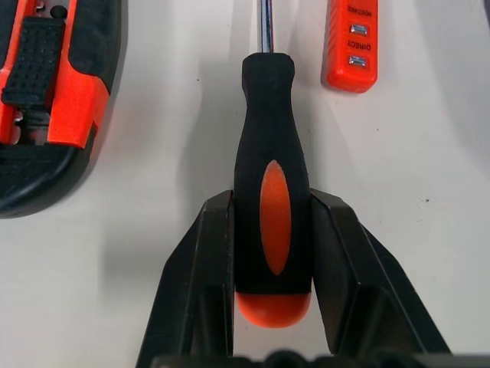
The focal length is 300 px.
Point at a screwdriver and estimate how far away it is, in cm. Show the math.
Pixel: (269, 192)
Opposite edges: (235, 164), (304, 163)
Apparent span = sqrt((304 - 235)**2 + (164 - 163)**2) = 69 px
Physical span ~ 2.3 cm
Depth = focal length * physical span / apparent span = 300 * 2.3 / 69 = 10.0 cm
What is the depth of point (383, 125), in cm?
11.5
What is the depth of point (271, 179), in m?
0.096
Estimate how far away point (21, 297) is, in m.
0.089
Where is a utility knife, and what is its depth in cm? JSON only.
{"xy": [53, 100], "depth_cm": 9.5}
